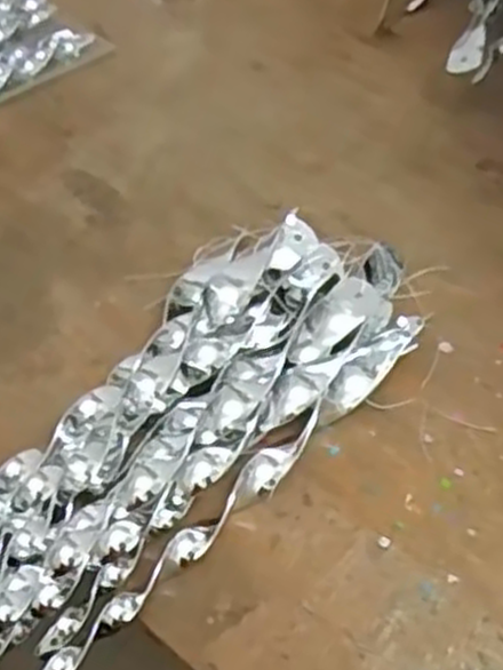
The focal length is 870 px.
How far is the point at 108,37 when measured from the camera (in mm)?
712

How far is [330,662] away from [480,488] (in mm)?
120

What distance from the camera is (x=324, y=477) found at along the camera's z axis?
17.80 inches

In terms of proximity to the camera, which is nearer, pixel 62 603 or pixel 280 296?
pixel 62 603

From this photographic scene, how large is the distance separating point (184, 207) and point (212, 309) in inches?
5.70

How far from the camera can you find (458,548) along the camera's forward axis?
41.9 cm

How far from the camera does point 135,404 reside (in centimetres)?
43.9

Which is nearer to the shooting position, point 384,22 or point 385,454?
point 385,454

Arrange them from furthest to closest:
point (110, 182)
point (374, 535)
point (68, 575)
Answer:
point (110, 182), point (374, 535), point (68, 575)

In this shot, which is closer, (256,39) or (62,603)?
(62,603)

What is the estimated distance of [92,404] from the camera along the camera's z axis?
17.72 inches

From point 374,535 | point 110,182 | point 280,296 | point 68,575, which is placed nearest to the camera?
point 68,575

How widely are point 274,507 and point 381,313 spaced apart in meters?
0.129

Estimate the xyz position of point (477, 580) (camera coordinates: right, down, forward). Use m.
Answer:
(0.110, 0.119, 0.408)

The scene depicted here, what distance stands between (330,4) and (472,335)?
0.352 metres

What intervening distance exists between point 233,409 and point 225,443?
1.7cm

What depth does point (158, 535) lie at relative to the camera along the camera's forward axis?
0.423 metres

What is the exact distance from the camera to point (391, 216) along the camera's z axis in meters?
0.572

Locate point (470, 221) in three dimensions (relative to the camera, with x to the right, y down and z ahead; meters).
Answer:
(0.141, -0.072, 0.565)

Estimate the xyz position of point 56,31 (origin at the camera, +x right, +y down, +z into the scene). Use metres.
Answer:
(-0.146, -0.227, 0.709)

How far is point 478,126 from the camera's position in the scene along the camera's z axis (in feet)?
2.034

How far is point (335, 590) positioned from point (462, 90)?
0.392m

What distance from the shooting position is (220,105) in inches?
25.82
